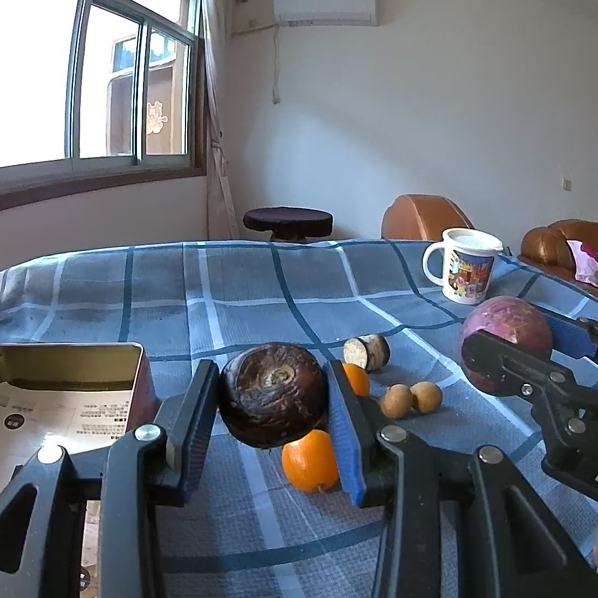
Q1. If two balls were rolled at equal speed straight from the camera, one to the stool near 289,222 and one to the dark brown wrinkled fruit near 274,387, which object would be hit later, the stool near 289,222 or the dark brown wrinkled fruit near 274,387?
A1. the stool

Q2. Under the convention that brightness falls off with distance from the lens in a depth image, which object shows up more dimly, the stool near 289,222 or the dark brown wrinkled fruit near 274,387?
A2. the stool

